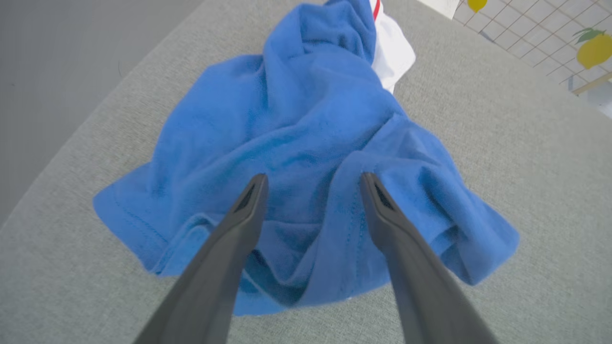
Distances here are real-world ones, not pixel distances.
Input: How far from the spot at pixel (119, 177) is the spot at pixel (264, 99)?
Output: 128mm
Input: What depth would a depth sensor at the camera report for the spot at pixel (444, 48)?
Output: 250mm
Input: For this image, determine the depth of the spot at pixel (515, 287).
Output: 165mm
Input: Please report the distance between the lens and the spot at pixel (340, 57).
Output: 188mm
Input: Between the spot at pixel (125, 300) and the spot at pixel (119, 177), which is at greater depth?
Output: The spot at pixel (119, 177)
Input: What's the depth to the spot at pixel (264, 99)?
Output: 184mm
